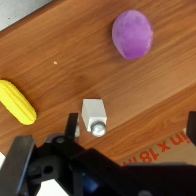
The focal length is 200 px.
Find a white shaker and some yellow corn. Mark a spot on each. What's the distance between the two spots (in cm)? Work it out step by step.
White shaker: pixel (93, 113), depth ≈ 32.6 cm
Yellow corn: pixel (15, 101), depth ≈ 31.3 cm
Gap in the image plane ≈ 12.3 cm
Depth gap = 32.6 - 31.3 = 1.3 cm
Total distance = sqrt(gap in the image plane^2 + depth gap^2) = sqrt(12.3^2 + 1.3^2) = 12.4 cm
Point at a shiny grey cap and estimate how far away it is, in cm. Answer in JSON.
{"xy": [98, 128], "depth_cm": 31.0}
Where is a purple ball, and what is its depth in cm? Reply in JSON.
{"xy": [132, 34], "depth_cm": 26.7}
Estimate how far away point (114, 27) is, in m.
0.291
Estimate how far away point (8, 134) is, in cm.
37.0
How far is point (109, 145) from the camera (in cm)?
42.5
